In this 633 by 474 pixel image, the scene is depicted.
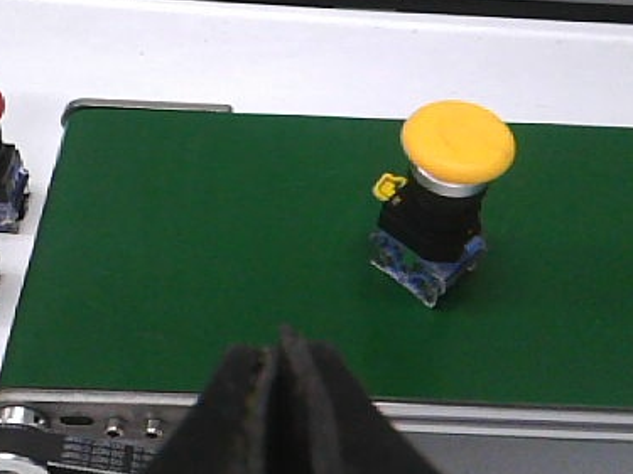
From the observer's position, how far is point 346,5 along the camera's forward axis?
56.7 centimetres

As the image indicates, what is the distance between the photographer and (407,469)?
82 millimetres

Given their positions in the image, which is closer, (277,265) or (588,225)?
(277,265)

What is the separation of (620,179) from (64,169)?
0.809ft

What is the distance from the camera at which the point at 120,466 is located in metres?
0.283

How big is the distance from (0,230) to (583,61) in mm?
373

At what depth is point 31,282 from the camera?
12.50 inches

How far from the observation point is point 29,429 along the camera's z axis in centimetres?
27.7

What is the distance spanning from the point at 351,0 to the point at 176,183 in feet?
0.873

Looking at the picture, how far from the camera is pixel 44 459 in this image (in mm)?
274

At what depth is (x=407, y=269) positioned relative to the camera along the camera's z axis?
32.3 centimetres

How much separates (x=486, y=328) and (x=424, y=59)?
0.257 m

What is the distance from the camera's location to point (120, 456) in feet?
0.934

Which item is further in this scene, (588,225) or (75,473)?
(588,225)

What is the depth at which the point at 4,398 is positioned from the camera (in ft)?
0.931

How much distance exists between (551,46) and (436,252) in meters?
0.297

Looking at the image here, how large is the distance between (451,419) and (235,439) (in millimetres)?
226

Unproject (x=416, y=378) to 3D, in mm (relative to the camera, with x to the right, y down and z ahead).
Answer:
(36, 51, 304)

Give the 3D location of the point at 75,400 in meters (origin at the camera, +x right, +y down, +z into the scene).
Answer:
(-0.084, 0.057, 0.287)

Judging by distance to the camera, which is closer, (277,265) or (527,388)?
(527,388)

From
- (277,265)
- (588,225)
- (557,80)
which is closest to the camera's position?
(277,265)

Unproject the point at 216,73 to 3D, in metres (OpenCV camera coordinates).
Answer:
(-0.062, -0.101, 0.507)

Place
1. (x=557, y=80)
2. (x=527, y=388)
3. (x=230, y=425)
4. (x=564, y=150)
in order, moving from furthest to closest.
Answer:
(x=557, y=80), (x=564, y=150), (x=527, y=388), (x=230, y=425)
